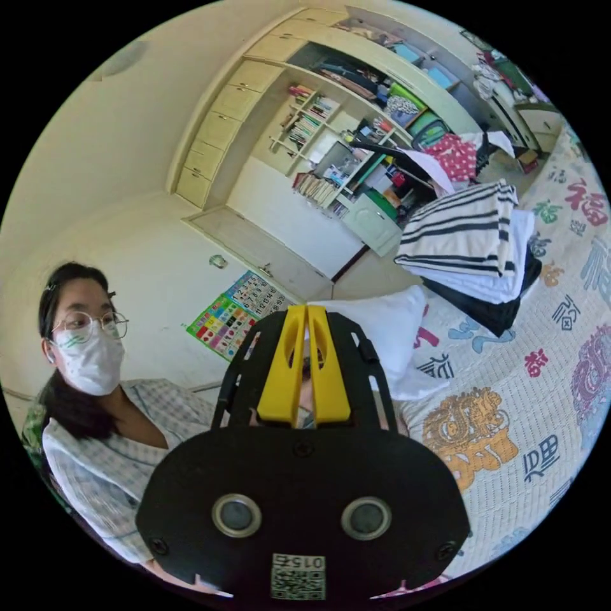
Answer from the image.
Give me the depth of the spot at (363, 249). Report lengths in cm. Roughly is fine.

approximately 238 cm

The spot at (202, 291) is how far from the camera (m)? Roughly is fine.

approximately 1.34 m

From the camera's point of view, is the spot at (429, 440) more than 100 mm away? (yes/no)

yes

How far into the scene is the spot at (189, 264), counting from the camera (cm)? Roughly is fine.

approximately 139 cm

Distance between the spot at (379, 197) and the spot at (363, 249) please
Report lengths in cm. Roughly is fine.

approximately 84 cm

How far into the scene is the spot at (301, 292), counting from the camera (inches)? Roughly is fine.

approximately 87 in

